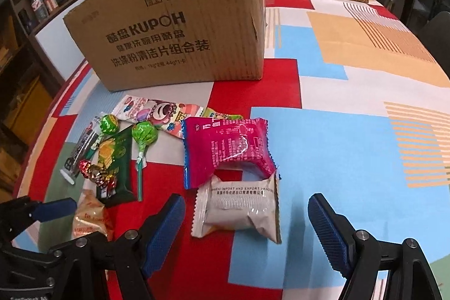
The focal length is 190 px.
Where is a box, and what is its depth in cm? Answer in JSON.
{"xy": [184, 18], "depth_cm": 13.6}
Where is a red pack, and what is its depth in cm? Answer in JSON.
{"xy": [213, 142], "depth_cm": 13.3}
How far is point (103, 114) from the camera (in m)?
0.205
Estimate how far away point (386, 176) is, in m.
0.133
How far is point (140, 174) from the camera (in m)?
0.156
